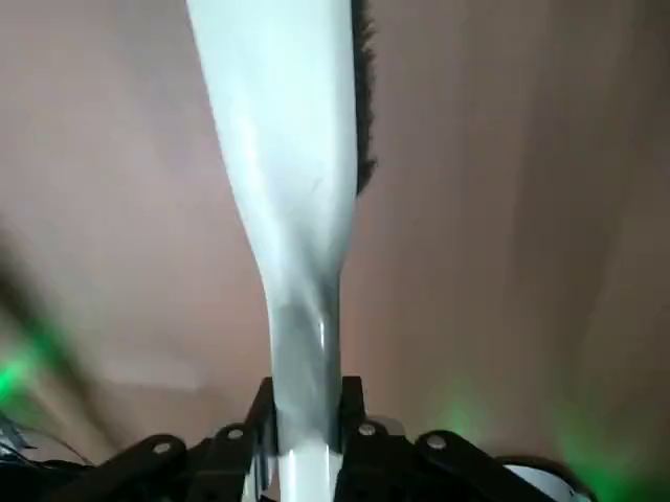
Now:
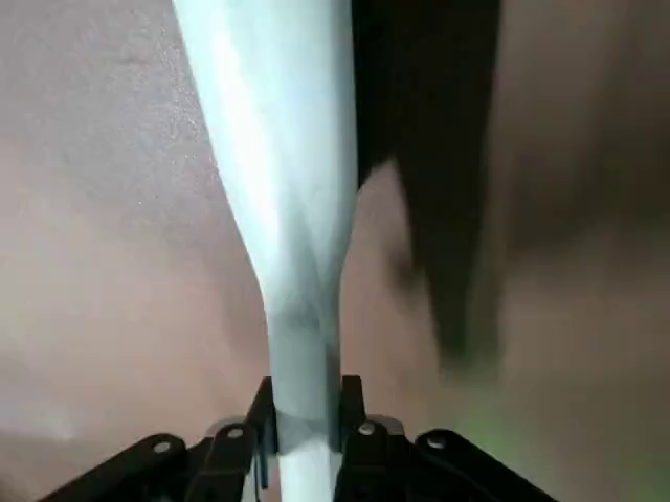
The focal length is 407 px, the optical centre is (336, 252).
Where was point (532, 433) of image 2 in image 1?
[474, 370]
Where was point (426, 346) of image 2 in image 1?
[419, 323]
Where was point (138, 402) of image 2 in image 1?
[251, 360]
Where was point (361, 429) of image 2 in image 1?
on the gripper
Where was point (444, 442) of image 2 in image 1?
on the gripper
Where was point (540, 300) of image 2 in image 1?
[470, 300]
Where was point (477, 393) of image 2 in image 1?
[445, 348]
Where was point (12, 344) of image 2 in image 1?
[180, 325]
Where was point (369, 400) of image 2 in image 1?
[389, 353]
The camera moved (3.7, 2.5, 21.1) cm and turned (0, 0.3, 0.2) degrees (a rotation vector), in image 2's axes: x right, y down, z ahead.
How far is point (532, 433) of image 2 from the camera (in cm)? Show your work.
Match in image 1: (474, 370)
Lens distortion: small
Without the rotation = (474, 370) rotated by (0, -0.3, -0.2) degrees = (472, 369)
Disparity in y = 369 - 433 = -64 px
Pixels from centre = 369 - 252 = 117 px
Depth = (focal length × move down - pixels from centre × move ahead) / disparity = (407 × 2.5 - 117 × 21.1) / (-64) = (1017.5 - 2468.7) / (-64) = -1451.2 / (-64) = 22.7 cm
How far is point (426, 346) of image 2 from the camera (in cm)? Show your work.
Match in image 1: (419, 323)
Lens distortion: small
Without the rotation = (419, 323) rotated by (0, -0.3, -0.2) degrees = (417, 323)
Disparity in y = 323 - 346 = -23 px
Pixels from centre = 323 - 252 = 71 px
Depth = (focal length × move down - pixels from centre × move ahead) / disparity = (407 × 2.5 - 71 × 21.1) / (-23) = (1017.5 - 1498.1) / (-23) = -480.6 / (-23) = 20.9 cm
